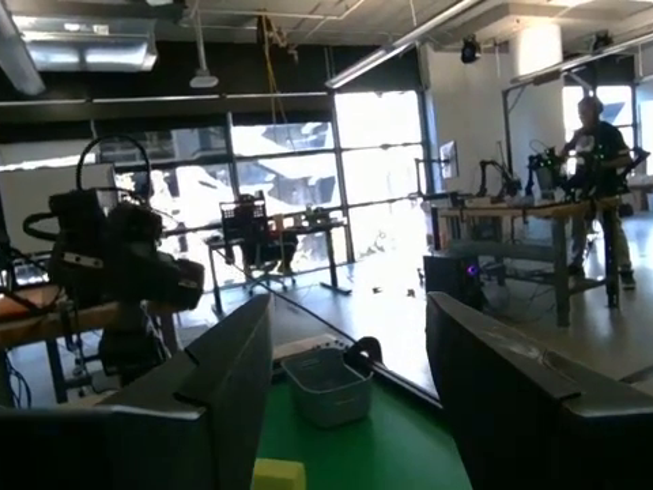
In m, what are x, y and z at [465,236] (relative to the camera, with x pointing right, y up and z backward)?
(0.522, 0.034, -1.661)

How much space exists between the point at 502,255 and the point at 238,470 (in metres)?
1.75

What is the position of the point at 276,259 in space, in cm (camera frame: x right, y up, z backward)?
(-16.4, -4.6, -143.8)

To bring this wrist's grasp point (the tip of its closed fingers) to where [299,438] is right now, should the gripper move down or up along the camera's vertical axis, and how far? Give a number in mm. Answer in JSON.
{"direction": "down", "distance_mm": 188}

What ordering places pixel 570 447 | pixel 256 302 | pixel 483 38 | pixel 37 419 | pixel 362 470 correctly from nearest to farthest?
pixel 37 419 < pixel 570 447 < pixel 256 302 < pixel 362 470 < pixel 483 38

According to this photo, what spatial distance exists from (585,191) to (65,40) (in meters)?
2.42

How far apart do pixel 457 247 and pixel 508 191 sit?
0.29 metres

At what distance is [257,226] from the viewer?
1.42 m

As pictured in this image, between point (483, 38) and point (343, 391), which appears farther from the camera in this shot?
point (483, 38)

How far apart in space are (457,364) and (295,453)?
1.327 feet

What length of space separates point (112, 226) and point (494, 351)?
1.488 ft

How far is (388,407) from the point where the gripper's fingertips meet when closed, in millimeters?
438

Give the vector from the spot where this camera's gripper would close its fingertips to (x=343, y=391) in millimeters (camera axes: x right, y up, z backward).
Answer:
(11, -139, -362)

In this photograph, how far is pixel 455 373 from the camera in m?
0.09

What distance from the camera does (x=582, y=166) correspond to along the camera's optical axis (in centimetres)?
159.5

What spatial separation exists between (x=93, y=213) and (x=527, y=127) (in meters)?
2.08

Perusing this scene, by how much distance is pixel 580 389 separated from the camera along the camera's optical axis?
0.06 m

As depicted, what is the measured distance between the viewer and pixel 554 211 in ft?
4.75

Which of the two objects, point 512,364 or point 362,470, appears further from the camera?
point 362,470

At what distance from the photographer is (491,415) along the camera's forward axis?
0.08 metres

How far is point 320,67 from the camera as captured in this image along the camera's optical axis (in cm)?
257.7

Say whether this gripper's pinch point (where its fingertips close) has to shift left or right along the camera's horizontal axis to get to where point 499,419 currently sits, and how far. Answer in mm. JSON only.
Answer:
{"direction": "right", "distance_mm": 22}

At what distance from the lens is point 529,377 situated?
0.218ft

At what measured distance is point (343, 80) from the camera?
2597mm

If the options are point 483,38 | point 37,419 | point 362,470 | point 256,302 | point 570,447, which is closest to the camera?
point 37,419

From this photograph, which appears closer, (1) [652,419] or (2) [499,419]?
(1) [652,419]

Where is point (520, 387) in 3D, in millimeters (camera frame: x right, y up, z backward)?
(30, -22, -68)
